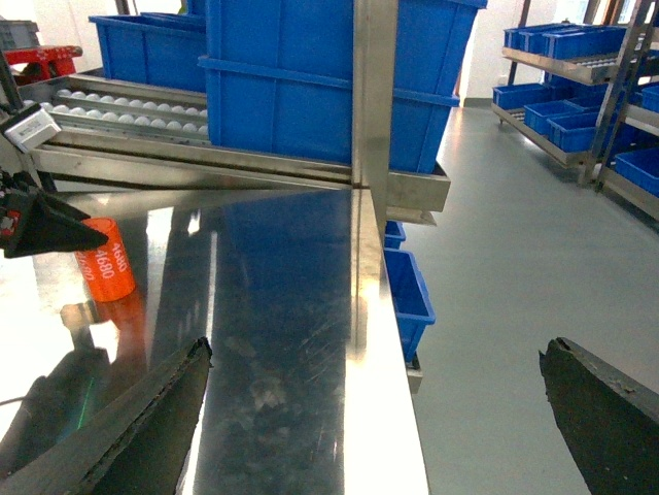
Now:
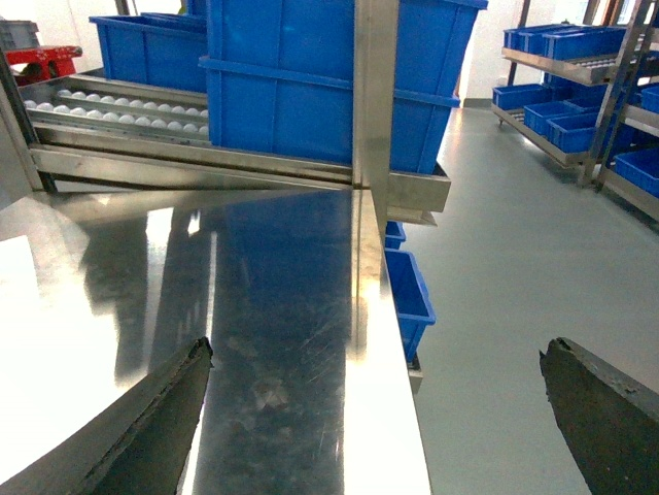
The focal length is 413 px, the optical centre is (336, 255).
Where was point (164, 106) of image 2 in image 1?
[163, 106]
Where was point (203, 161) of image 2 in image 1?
[203, 161]
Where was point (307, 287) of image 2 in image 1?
[306, 286]
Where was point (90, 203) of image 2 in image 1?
[89, 203]
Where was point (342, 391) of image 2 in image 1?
[341, 391]
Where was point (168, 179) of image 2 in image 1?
[167, 179]
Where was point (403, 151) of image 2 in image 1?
[402, 150]
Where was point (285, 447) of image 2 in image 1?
[283, 446]
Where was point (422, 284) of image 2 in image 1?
[422, 283]
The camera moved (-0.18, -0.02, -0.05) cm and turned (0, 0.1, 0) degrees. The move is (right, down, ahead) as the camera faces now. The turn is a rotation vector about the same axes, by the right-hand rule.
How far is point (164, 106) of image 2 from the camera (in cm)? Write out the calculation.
Match in image 1: (163, 106)
Lens distortion: small
With the camera's turn undone = (163, 106) rotated by (0, -0.1, 0) degrees = (162, 106)
Disparity in x = 162 - 164 = -2 px, too small to triangulate
Estimated depth ≈ 109.1 cm
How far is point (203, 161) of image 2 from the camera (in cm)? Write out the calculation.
Match in image 1: (203, 161)
Lens distortion: small
With the camera's turn undone = (203, 161) rotated by (0, -0.1, 0) degrees = (202, 161)
Disparity in x = 202 - 203 = -1 px, too small to triangulate
Estimated depth ≈ 77.7 cm
